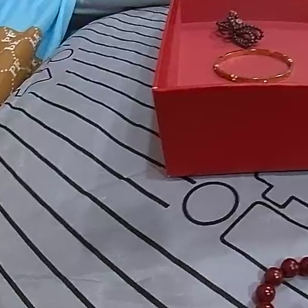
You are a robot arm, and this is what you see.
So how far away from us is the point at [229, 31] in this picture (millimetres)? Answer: 297 millimetres, roughly.
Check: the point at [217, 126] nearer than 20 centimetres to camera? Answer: Yes.
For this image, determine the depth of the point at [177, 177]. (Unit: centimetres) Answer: Roughly 17.0 centimetres from the viewpoint.
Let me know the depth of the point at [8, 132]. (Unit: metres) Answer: 0.229 metres.
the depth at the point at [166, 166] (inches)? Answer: 6.4 inches from the camera.
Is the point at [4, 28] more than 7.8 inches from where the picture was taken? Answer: Yes.
